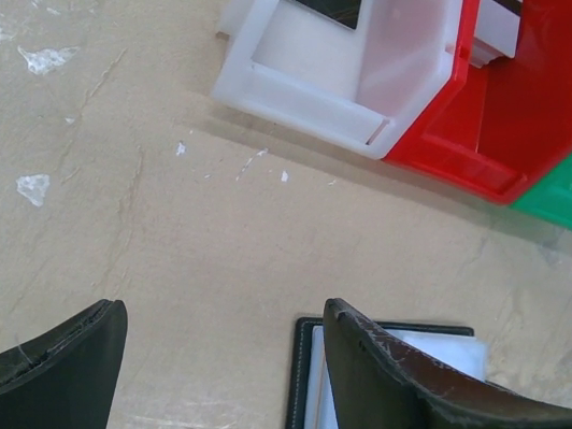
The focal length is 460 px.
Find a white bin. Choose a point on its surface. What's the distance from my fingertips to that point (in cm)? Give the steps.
Where the fingertips would meet: pixel (222, 310), depth ≈ 14.8 cm
White bin: pixel (339, 82), depth ≈ 32.0 cm
Forward = object depth - fingertip depth = 32.0 - 14.8 = 17.2 cm
Right of the fingertips ≈ 7.2 cm
Down from the fingertips ≈ -12.9 cm
Straight-line distance = sqrt(forward^2 + right^2 + down^2) = sqrt(17.2^2 + 7.2^2 + (-12.9)^2) = 22.7 cm
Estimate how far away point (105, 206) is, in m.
0.259
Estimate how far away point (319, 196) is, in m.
0.314
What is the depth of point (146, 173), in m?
0.269
